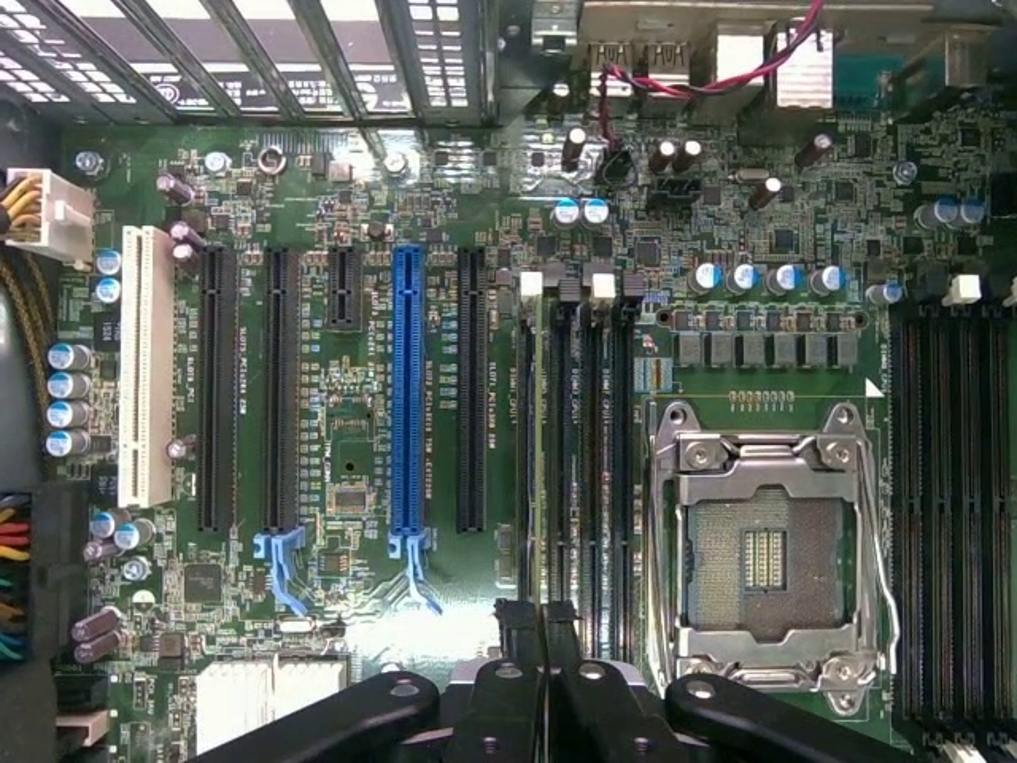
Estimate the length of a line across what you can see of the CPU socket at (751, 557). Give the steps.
Physical size: about 7.9 cm
Opposite edges: (645, 556), (883, 559)
Size in pixels = sqrt((883 - 645)^2 + (559 - 556)^2) = 238 px
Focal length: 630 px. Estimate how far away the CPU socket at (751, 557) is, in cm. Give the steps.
Depth = focal length * physical size / size in pixels = 630 * 7.9 / 238 = 20.9 cm
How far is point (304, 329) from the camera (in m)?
0.208
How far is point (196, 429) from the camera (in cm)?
20.5
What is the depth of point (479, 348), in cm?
20.8
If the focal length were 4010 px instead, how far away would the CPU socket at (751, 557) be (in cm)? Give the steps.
Depth = focal length * physical size / size in pixels = 4010 * 7.9 / 238 = 133.1 cm
